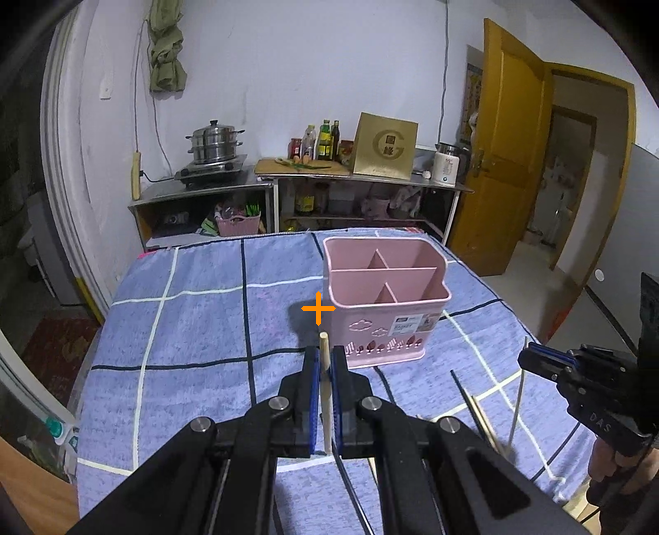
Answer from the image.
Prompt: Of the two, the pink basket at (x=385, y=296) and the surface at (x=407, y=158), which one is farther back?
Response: surface at (x=407, y=158)

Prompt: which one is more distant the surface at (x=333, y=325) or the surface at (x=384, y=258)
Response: surface at (x=384, y=258)

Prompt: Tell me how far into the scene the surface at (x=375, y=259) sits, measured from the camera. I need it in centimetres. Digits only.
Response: 32.9

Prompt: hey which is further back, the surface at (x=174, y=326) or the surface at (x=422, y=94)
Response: surface at (x=422, y=94)

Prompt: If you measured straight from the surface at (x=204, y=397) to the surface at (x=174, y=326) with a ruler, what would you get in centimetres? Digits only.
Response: 14.0

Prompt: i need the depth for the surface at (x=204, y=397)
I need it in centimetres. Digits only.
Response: 26.2

